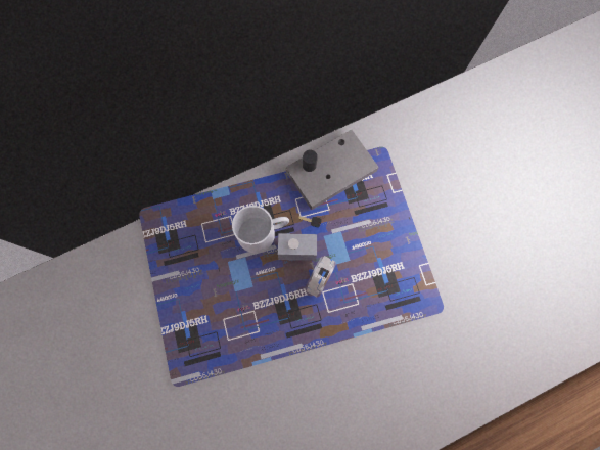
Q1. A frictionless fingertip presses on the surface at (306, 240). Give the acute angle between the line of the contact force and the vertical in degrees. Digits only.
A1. 0

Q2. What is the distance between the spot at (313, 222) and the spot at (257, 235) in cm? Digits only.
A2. 13.2

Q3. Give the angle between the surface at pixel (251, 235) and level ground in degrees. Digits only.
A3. 0

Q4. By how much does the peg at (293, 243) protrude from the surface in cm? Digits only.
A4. 0.6

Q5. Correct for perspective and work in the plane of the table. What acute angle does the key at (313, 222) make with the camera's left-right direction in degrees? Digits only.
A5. 17

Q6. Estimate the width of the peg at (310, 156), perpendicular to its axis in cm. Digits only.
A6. 3.3

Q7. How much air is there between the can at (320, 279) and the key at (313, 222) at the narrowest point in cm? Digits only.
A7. 8.3

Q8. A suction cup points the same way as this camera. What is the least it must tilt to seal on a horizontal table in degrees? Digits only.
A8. 16

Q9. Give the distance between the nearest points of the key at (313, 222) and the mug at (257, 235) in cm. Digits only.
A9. 4.1

